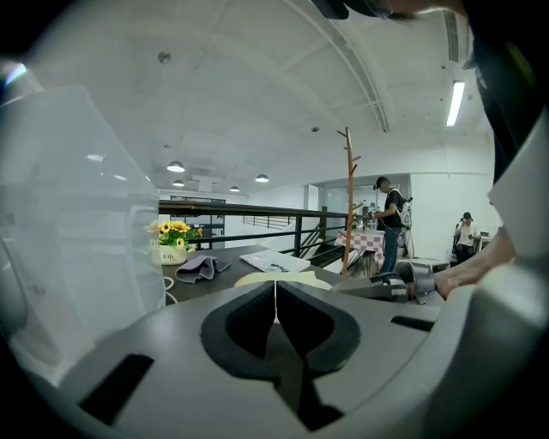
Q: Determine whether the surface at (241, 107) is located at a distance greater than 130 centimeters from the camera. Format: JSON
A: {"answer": true}
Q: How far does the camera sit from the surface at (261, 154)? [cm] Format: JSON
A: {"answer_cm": 489.1}
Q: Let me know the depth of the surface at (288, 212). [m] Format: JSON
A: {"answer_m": 1.160}
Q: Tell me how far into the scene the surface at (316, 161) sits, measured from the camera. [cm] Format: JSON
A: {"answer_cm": 413.6}
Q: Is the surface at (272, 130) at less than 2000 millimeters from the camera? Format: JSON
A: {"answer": false}
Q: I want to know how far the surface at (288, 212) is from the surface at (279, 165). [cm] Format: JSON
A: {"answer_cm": 472.3}
